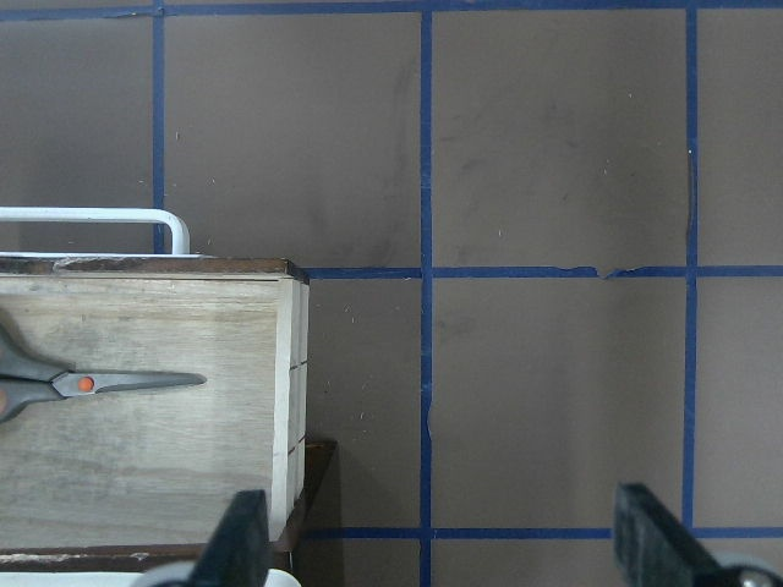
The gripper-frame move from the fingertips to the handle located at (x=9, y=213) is 10.4 inches left, 3.5 inches up and 8.5 inches forward.
